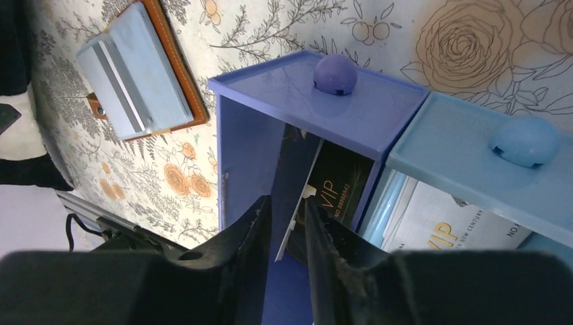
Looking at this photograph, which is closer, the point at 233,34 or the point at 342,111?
the point at 342,111

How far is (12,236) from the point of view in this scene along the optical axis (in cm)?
60.3

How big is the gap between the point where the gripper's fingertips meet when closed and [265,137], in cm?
3.9

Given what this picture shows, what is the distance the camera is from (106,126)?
35.8 centimetres

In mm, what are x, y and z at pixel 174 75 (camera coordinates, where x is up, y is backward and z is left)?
(72, -231, 91)

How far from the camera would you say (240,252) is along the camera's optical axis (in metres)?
0.08

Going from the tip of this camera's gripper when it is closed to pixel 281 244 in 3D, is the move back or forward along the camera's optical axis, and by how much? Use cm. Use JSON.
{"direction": "forward", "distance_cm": 7.9}

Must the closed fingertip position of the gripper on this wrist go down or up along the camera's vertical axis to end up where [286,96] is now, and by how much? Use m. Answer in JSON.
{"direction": "up", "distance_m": 0.045}

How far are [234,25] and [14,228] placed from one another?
0.72m

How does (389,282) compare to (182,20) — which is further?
(182,20)

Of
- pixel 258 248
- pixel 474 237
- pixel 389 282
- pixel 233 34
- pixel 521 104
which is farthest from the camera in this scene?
pixel 233 34

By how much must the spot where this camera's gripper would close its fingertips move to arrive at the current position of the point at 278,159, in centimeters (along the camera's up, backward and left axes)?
(2.2, -3.9, 0.6)

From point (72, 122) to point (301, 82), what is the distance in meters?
0.43

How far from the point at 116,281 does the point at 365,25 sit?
152mm

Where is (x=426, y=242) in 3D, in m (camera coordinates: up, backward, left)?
(-0.045, -0.170, -0.080)

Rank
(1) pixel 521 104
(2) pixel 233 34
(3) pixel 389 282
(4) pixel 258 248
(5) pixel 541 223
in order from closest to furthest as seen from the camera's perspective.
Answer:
1. (3) pixel 389 282
2. (5) pixel 541 223
3. (4) pixel 258 248
4. (1) pixel 521 104
5. (2) pixel 233 34

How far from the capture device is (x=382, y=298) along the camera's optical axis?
0.04m

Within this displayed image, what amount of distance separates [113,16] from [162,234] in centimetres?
28.6

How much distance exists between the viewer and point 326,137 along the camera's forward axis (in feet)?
0.32

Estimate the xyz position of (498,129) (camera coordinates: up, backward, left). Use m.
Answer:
(0.013, -0.102, -0.074)

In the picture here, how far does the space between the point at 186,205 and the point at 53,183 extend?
348 millimetres

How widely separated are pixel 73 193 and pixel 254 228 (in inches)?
25.26

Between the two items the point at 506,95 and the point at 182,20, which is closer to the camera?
the point at 506,95

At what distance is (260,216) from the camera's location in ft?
0.37

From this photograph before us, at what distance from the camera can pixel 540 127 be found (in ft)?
0.31

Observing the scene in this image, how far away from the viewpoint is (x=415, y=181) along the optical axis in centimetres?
15.8

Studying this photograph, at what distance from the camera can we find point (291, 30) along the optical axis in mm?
168
